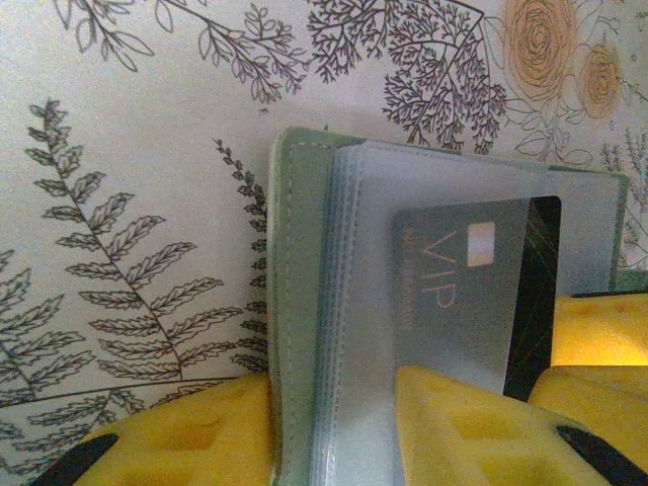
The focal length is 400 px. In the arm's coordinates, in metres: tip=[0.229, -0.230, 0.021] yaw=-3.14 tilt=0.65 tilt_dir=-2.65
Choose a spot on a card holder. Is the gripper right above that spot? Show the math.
Card holder: pixel (299, 305)
Going straight down, the gripper lands at: (335, 387)
Gap right in the image ≈ -0.007 m
Gap up in the image ≈ 0.021 m
Image right, in the arm's axes = (cos(yaw), sin(yaw)) = (cos(-3.14), sin(-3.14)) = (-1.000, -0.002)
Image up, in the arm's axes = (-sin(yaw), cos(yaw)) = (0.002, -1.000)
Move = gap right * image right + gap up * image up = -0.007 * (-1.000, -0.002) + 0.021 * (0.002, -1.000) = (0.007, -0.021) m
Target = tip + move = (0.229, -0.230) + (0.007, -0.021) = (0.236, -0.251) m
Distance to move = sqrt(0.007^2 + (-0.021)^2) = 0.022 m
Lined up (within 0.02 m)? 0.022 >= 0.02, so no
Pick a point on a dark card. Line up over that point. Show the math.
Dark card: pixel (532, 294)
Going straight down, the gripper lands at: (335, 387)
Gap right in the image ≈ 0.063 m
Gap up in the image ≈ 0.014 m
Image right, in the arm's axes = (cos(yaw), sin(yaw)) = (cos(-3.14), sin(-3.14)) = (-1.000, -0.002)
Image up, in the arm's axes = (-sin(yaw), cos(yaw)) = (0.002, -1.000)
Move = gap right * image right + gap up * image up = 0.063 * (-1.000, -0.002) + 0.014 * (0.002, -1.000) = (-0.063, -0.014) m
Target = tip + move = (0.229, -0.230) + (-0.063, -0.014) = (0.166, -0.244) m
Distance to move = sqrt((-0.063)^2 + (-0.014)^2) = 0.065 m
Lined up to begin with (within 0.02 m)? 0.065 >= 0.02, so no
